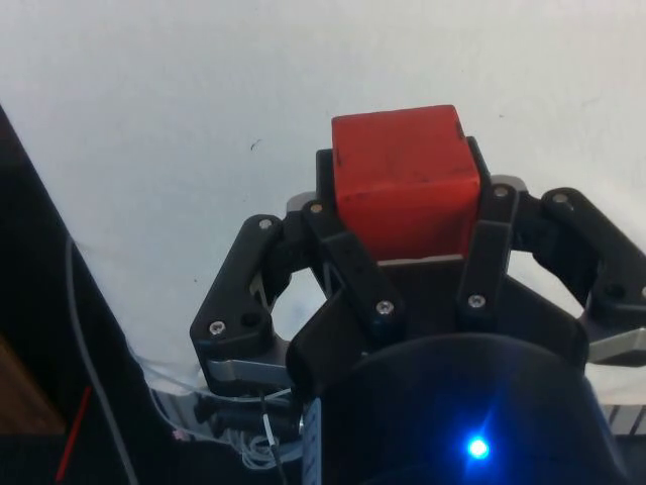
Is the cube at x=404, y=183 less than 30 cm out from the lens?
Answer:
Yes.
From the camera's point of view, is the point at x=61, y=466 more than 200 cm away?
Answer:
No.
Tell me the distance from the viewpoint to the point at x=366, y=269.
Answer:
14.8 cm.
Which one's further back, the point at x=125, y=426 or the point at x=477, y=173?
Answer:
The point at x=125, y=426.
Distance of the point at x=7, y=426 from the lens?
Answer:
104.8 cm.
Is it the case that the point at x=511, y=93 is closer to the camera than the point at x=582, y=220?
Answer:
No.
